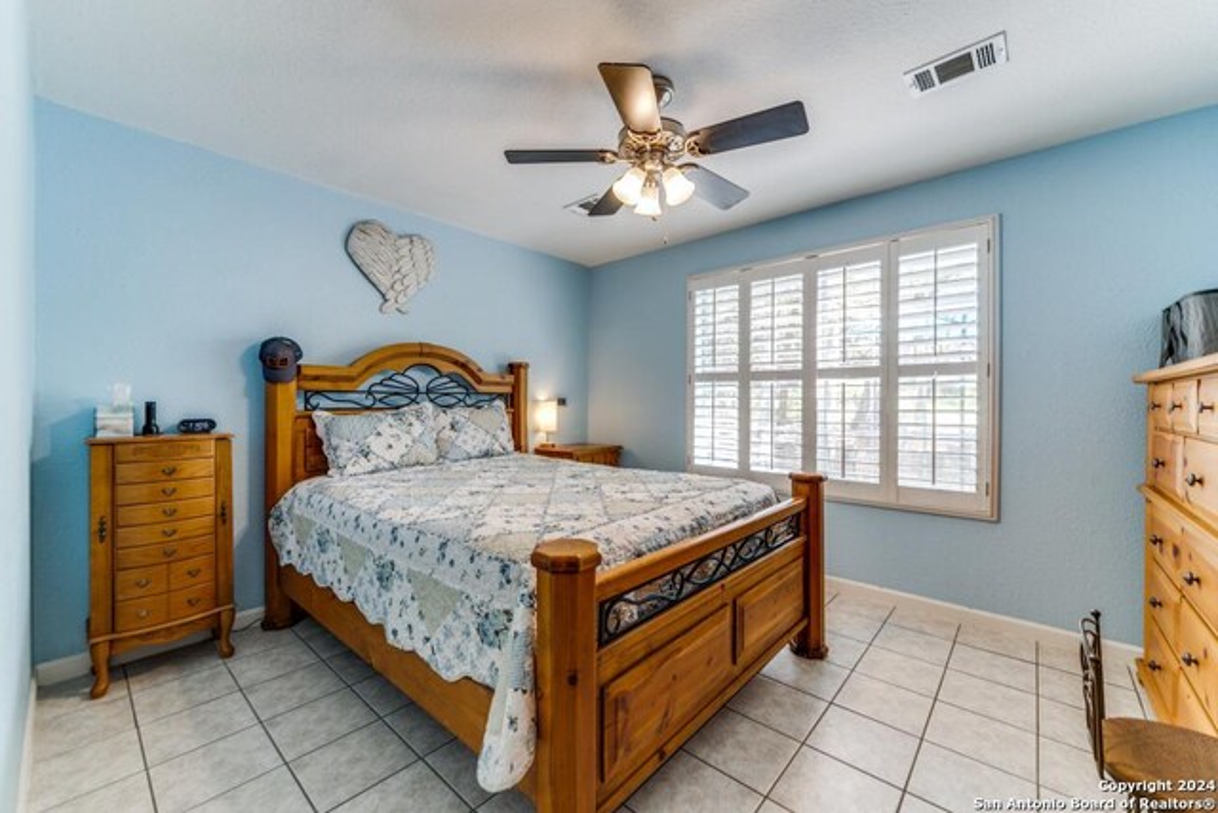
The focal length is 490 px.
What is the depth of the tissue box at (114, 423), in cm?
235.7
